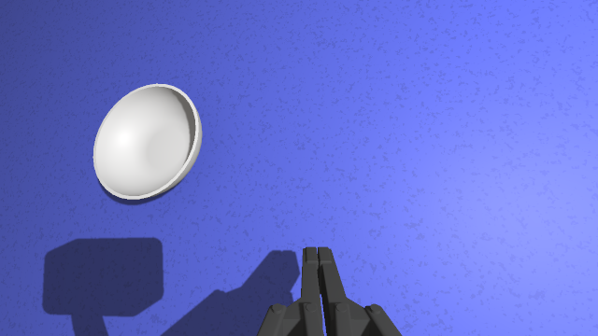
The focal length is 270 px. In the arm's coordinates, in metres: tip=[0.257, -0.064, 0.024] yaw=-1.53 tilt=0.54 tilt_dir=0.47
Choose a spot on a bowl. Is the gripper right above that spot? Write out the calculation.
Bowl: pixel (148, 142)
Going straight down, the gripper lands at: (326, 257)
Offset right in the picture ~ -0.189 m
Offset up in the picture ~ 0.112 m
Picture right, in the arm's axes = (cos(yaw), sin(yaw)) = (cos(-1.53), sin(-1.53)) = (0.041, -0.999)
Picture up, in the arm's axes = (-sin(yaw), cos(yaw)) = (0.999, 0.041)
Move = offset right * picture right + offset up * picture up = -0.189 * (0.041, -0.999) + 0.112 * (0.999, 0.041) = (0.104, 0.193) m
New position = tip + move = (0.257, -0.064) + (0.104, 0.193) = (0.361, 0.129) m
Distance to move = sqrt(0.104**2 + 0.193**2) = 0.219 m
Lined up (within 0.02 m)? 0.219 >= 0.02, so no
